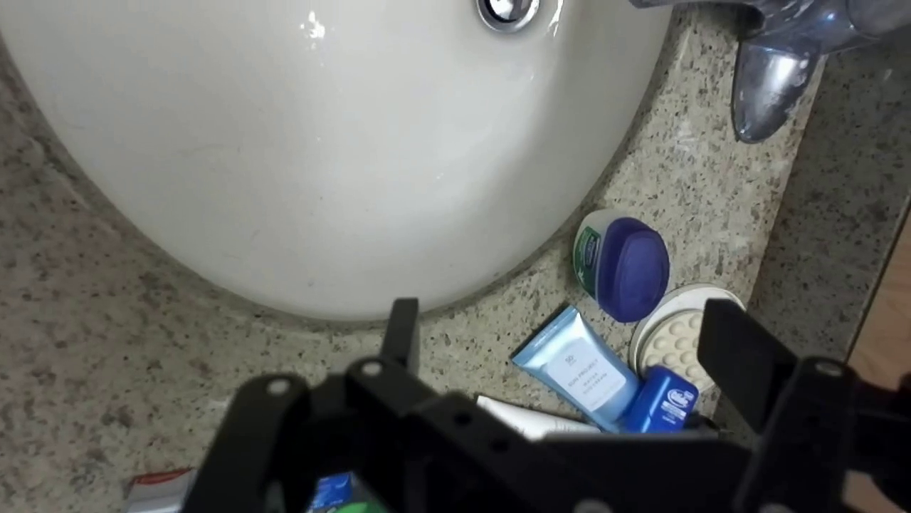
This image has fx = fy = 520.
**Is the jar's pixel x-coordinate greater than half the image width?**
Yes

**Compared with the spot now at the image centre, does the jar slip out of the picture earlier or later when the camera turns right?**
Later

